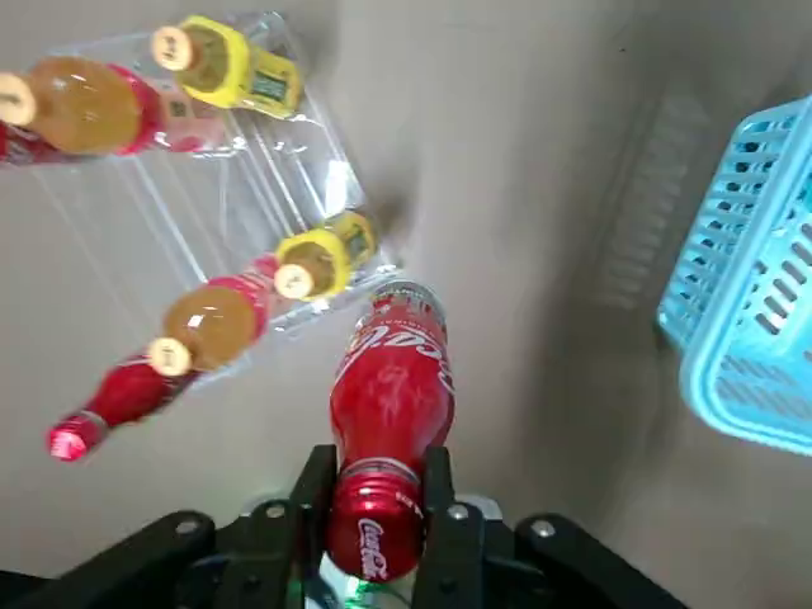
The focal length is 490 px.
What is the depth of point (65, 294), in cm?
66.5
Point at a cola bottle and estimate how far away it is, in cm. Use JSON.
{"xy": [387, 400], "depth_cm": 17.4}
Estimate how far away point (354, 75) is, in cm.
54.4
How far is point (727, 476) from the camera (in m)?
0.650
